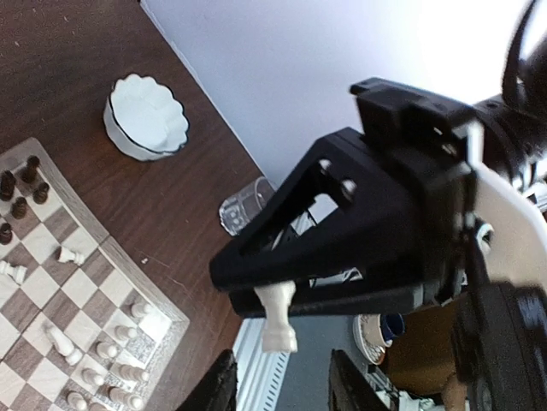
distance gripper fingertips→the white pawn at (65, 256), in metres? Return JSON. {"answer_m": 0.238}
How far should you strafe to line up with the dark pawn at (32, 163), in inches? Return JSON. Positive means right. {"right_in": -9.1}
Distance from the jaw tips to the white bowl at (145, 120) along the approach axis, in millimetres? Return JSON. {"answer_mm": 353}
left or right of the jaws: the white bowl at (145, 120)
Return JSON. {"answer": "left"}
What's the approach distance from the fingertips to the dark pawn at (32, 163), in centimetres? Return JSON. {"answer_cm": 13.1}
